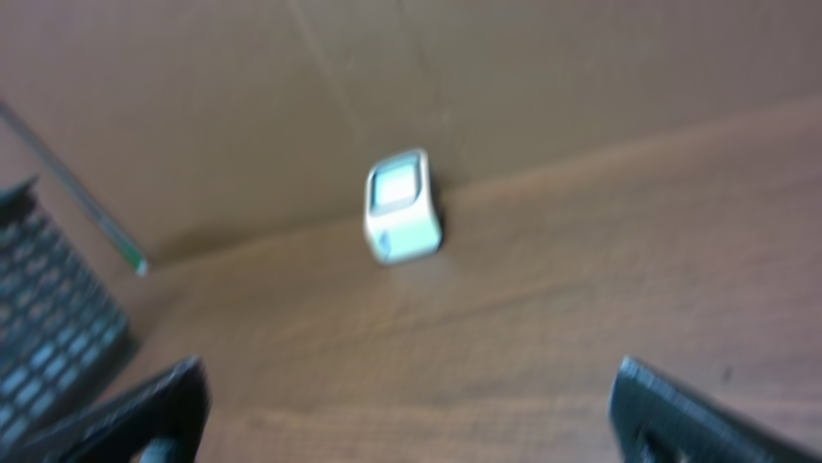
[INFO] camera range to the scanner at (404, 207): 51.7 centimetres.
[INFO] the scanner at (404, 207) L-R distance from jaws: Left by 0.7 centimetres.
